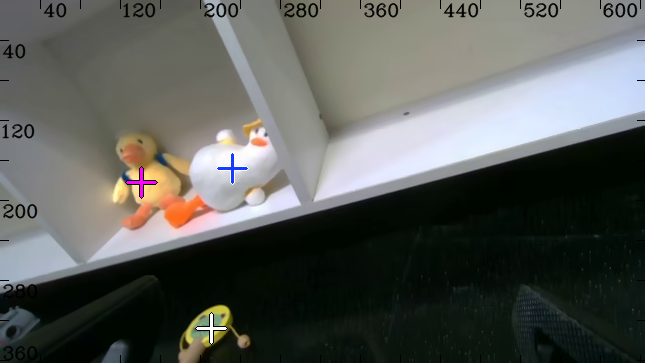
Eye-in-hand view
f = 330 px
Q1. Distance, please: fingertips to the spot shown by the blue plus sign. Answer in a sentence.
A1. Distance is 27.3 centimeters.

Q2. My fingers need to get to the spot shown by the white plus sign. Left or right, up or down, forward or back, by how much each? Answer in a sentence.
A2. Move 11.6 centimeters to the left, 21.3 centimeters down and 15.6 centimeters forward.

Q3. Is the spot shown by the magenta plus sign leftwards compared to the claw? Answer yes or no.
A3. yes

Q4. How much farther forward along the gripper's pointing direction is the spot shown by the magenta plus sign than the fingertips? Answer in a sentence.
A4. It's 32.3 centimeters.

